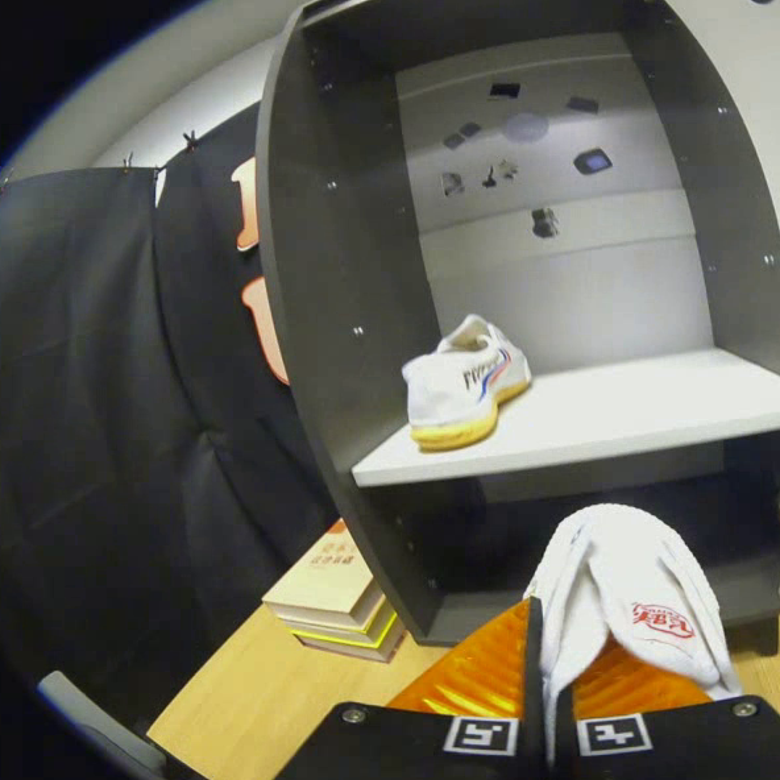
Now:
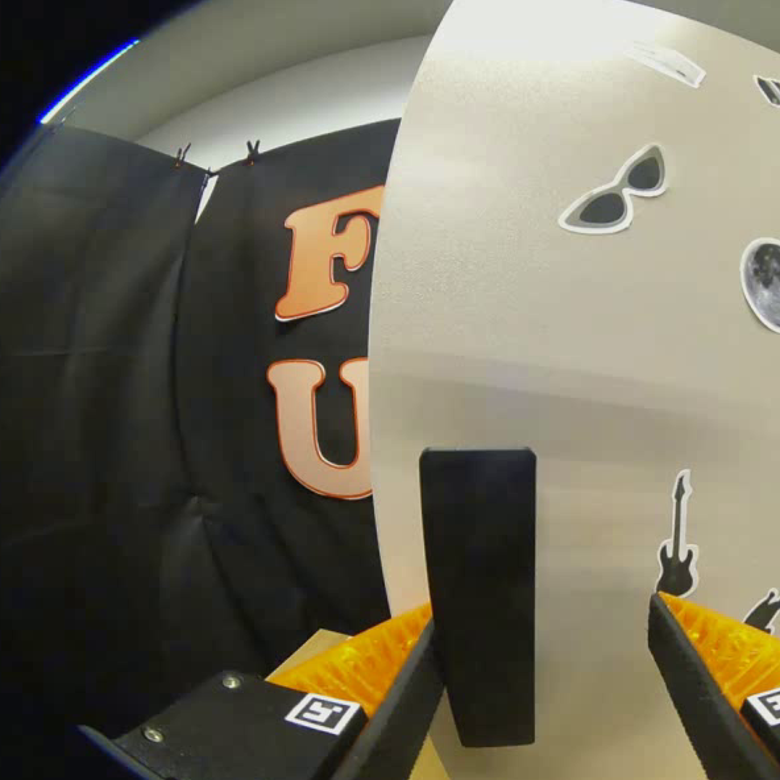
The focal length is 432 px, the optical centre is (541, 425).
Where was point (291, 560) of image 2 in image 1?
[298, 466]
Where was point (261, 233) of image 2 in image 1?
[213, 194]
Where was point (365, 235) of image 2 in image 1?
hidden
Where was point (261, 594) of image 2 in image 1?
[280, 512]
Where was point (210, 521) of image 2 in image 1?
[221, 452]
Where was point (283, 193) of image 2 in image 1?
[224, 159]
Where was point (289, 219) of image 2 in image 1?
[233, 175]
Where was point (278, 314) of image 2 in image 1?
[240, 246]
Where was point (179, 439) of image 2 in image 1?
[181, 386]
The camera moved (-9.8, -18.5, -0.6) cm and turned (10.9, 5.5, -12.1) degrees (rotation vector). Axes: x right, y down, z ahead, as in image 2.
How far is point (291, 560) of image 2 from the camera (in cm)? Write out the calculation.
In image 1: (298, 466)
Lens distortion: too large to triangulate
Depth ≈ 71.8 cm
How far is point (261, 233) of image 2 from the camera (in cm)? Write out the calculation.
In image 1: (213, 194)
Lens distortion: too large to triangulate
Depth ≈ 72.0 cm
